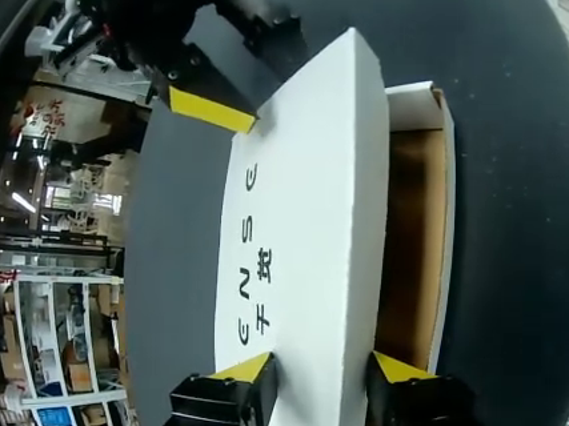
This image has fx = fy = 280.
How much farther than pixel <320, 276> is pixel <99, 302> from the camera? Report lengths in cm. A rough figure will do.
208cm
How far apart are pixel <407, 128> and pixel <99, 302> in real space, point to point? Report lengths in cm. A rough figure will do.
289cm
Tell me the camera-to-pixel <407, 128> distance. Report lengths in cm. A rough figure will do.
15cm
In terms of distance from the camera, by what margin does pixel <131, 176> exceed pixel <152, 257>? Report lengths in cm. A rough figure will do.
309cm
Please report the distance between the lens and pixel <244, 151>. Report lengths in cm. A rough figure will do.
17cm
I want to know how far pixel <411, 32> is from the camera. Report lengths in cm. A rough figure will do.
17cm
